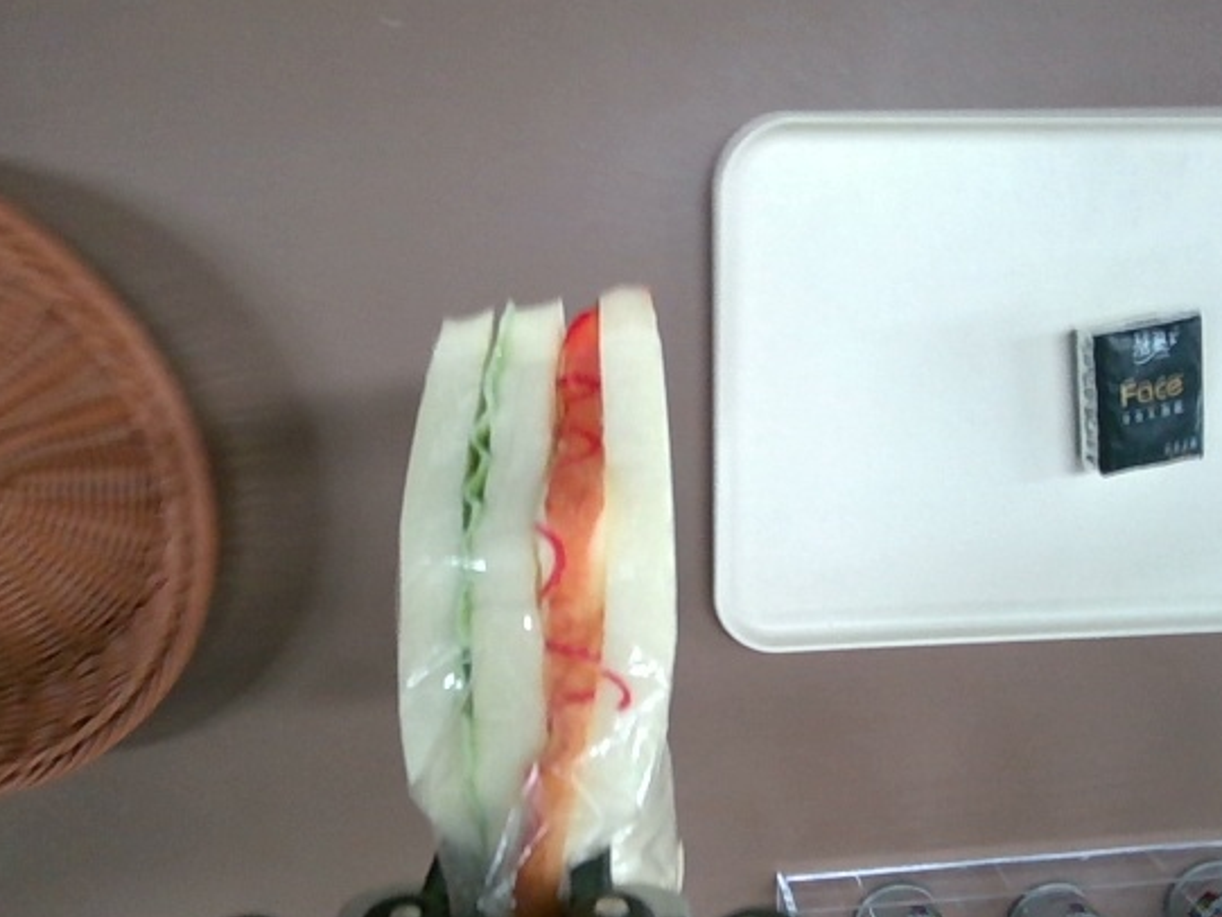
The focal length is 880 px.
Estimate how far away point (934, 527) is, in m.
0.467
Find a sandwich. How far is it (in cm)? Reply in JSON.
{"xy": [531, 604], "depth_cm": 13.9}
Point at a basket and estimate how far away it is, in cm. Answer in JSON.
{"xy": [35, 549], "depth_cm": 42.1}
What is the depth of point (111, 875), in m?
0.494
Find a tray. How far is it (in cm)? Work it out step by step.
Pixel: (915, 389)
Edges: (1036, 114), (1041, 637)
Span in pixels = sqrt((1041 - 1036)^2 + (637 - 114)^2) = 523 px
True span ≈ 27.2 cm
Distance = focal length * true span / span in pixels = 880 * 27.2 / 523 = 45.8 cm
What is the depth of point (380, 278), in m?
0.416
